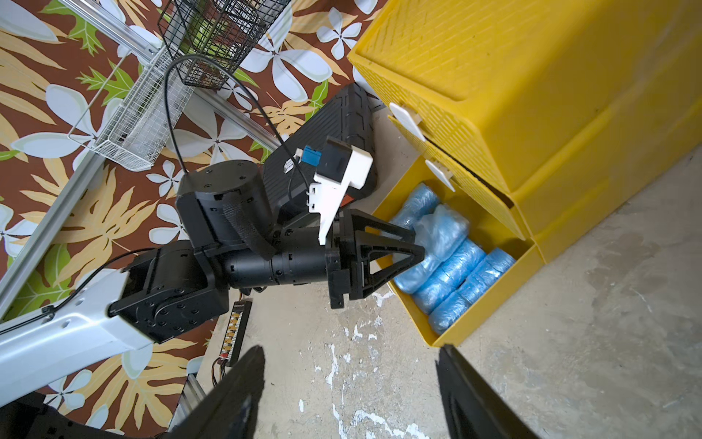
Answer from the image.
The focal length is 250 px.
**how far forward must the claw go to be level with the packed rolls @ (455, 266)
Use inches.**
6.7 in

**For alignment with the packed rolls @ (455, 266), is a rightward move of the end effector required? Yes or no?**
Yes

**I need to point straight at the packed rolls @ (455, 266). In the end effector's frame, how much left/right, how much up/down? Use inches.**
Right by 4.7 in, then down by 3.3 in

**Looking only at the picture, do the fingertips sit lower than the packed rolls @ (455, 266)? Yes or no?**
Yes

